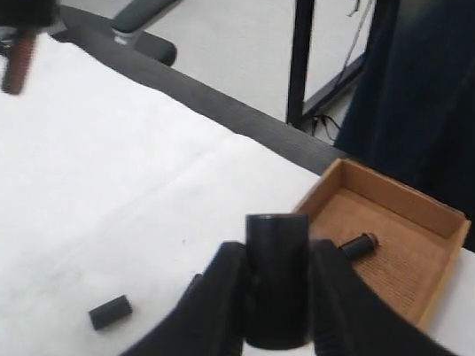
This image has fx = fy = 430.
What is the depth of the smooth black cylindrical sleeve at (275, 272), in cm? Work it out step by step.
True size ≈ 3.2 cm
Opposite edges: (275, 214), (275, 350)
Apparent size = 350 - 214 = 136 px
Distance = focal length · true size / apparent size = 430 · 3.2 / 136 = 10.1 cm
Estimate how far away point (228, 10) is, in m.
2.539
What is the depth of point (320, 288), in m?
0.097
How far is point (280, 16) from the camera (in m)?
2.530
